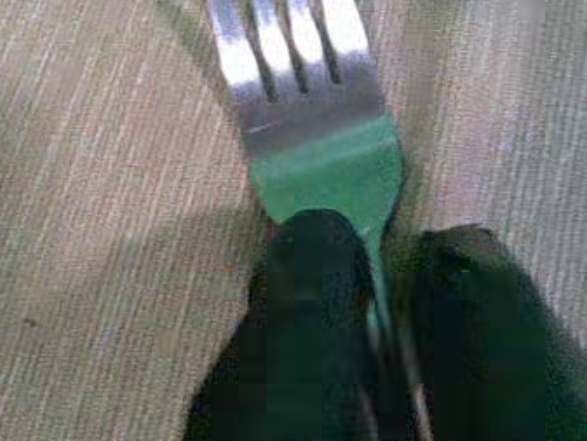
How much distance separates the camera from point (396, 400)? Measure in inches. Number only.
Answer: 3.9
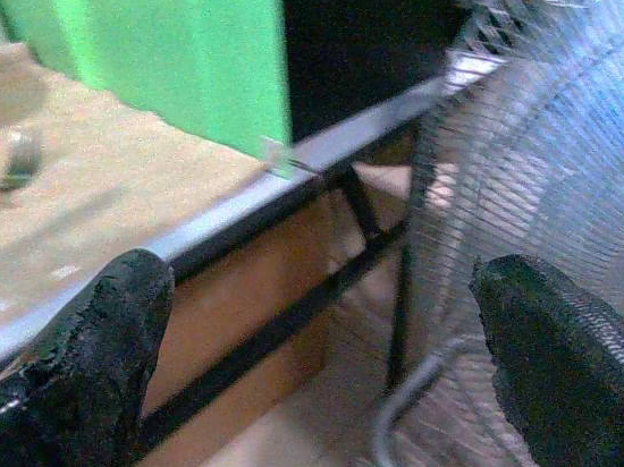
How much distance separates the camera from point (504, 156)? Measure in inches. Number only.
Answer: 10.5
